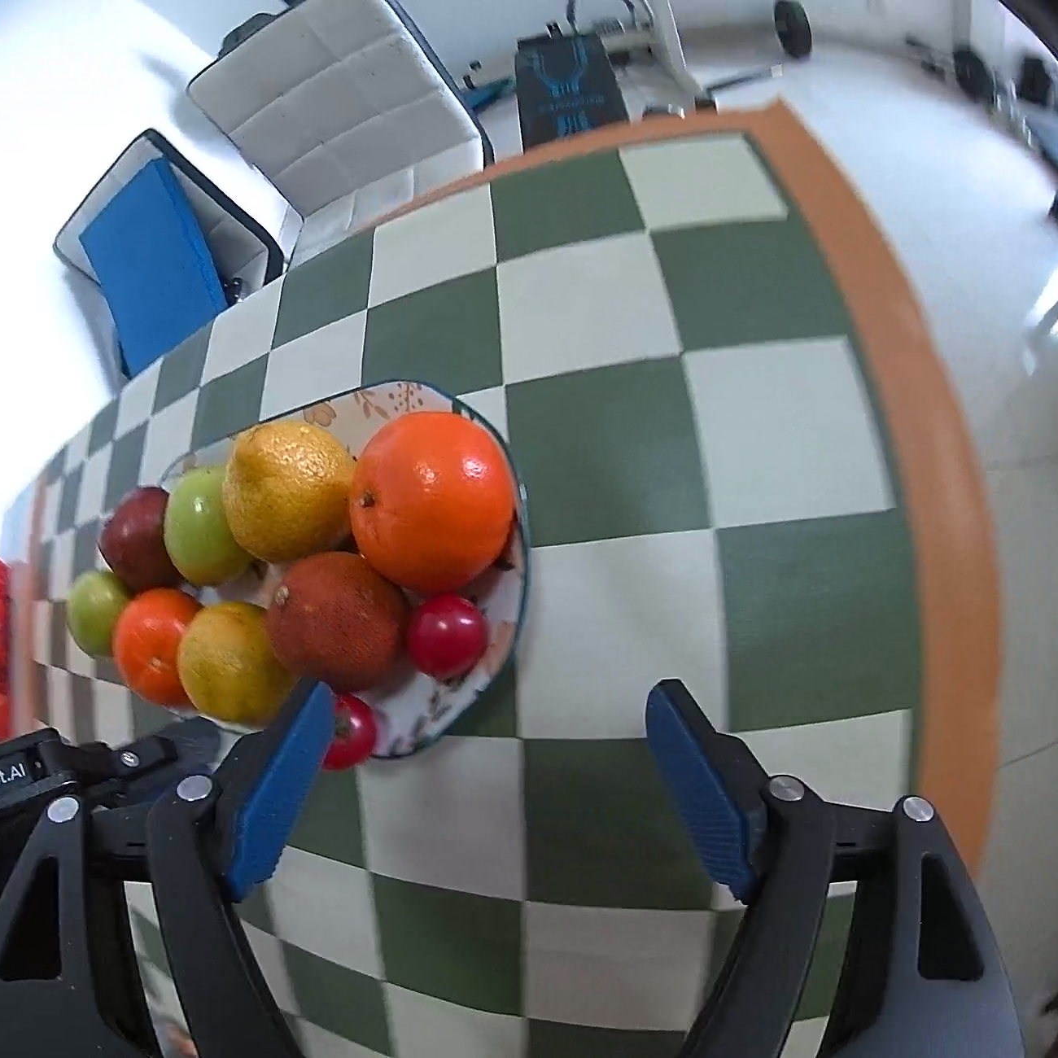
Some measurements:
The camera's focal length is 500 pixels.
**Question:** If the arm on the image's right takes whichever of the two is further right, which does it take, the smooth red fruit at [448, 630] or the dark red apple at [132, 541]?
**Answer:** the smooth red fruit

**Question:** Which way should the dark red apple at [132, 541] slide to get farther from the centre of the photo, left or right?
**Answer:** left

